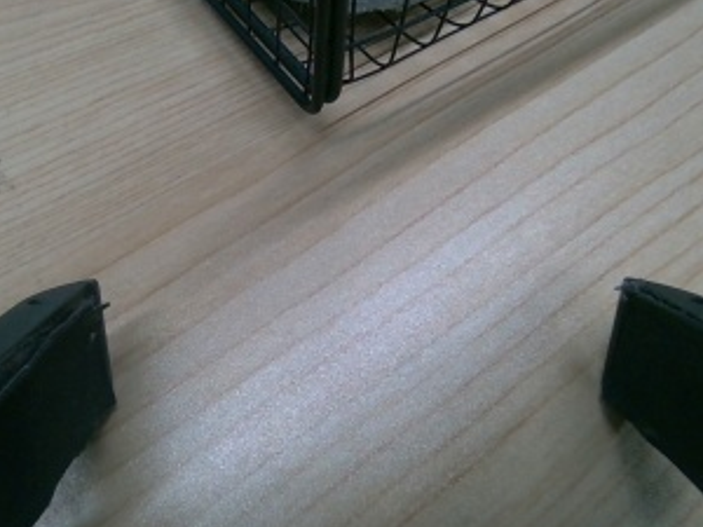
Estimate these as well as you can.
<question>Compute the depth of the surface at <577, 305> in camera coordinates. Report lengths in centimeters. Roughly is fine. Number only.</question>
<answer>11</answer>
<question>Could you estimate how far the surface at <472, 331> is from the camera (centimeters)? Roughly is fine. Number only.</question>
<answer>11</answer>
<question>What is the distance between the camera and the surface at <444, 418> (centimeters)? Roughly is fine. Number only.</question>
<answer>10</answer>
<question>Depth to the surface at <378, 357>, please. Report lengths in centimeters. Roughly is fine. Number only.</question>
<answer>10</answer>
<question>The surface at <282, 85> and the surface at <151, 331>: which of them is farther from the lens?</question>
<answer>surface at <282, 85></answer>
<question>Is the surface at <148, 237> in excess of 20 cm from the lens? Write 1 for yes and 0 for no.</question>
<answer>0</answer>
